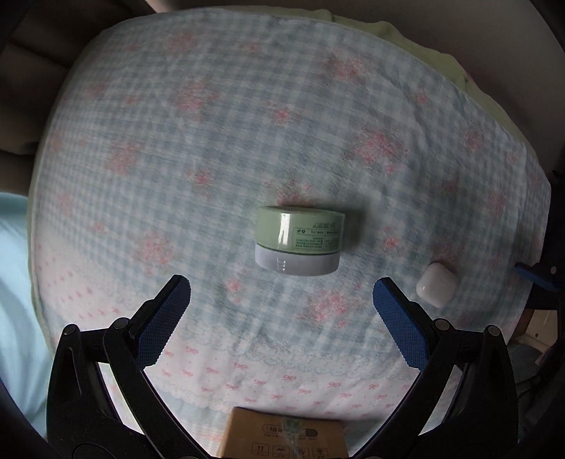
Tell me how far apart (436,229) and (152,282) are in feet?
1.083

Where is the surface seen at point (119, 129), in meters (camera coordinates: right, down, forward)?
(-0.219, -0.121, 0.212)

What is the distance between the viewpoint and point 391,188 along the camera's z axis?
19.7 centimetres

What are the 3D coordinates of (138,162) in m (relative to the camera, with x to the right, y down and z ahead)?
(-0.171, -0.068, 0.212)

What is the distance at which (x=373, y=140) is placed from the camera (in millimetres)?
196

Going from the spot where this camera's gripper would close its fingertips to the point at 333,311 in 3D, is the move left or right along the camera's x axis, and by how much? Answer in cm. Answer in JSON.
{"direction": "right", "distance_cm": 5.4}

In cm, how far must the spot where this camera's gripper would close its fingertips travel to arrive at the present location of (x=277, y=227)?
3.6

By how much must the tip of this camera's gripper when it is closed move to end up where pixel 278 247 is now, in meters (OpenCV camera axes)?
(-0.002, -0.015, 0.020)

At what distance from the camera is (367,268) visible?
203mm

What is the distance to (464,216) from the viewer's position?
191 millimetres

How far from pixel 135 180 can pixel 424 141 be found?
1.094ft

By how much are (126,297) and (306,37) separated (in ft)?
1.316

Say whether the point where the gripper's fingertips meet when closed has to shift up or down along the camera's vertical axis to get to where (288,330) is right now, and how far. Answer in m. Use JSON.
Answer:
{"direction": "down", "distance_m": 0.084}

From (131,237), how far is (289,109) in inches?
9.09

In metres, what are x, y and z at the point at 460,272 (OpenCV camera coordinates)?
(0.218, 0.065, 0.194)

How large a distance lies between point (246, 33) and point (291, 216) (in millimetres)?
245

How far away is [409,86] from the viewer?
18.7 cm

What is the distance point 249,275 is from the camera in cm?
21.0

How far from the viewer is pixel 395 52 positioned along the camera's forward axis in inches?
7.09

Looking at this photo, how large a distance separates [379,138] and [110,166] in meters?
0.326

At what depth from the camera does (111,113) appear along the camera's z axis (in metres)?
0.213

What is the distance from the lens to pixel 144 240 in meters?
0.215
